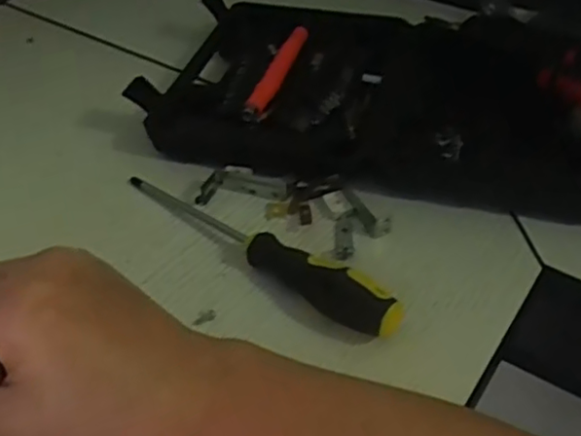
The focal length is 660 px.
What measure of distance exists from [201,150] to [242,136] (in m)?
0.032

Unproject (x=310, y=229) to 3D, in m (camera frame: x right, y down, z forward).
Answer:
(0.014, 0.007, 0.441)

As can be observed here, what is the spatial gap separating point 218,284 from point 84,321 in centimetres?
18.5

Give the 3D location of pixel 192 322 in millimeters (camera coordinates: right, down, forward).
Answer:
(-58, 61, 391)

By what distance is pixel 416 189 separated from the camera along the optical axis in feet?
1.507

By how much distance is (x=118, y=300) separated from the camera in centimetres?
24.0

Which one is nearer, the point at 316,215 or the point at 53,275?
the point at 53,275

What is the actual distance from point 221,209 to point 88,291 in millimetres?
233

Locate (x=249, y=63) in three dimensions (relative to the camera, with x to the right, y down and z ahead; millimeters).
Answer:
(-34, -129, 555)

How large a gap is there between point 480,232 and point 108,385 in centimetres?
28.2

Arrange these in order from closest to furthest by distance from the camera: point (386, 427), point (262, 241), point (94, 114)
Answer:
point (386, 427) → point (262, 241) → point (94, 114)

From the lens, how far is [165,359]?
239 millimetres

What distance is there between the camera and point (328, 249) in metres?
0.430

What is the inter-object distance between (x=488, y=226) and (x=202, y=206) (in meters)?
0.193

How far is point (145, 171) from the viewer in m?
0.489

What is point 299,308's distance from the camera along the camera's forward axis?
39.0 centimetres

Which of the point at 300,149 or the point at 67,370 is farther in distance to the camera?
the point at 300,149

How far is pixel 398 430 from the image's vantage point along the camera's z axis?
26.7 cm

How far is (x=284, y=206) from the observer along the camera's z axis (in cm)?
46.1

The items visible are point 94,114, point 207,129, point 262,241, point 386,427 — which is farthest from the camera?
point 94,114

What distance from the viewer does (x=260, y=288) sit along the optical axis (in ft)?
1.329

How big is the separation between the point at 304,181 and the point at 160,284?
0.130m
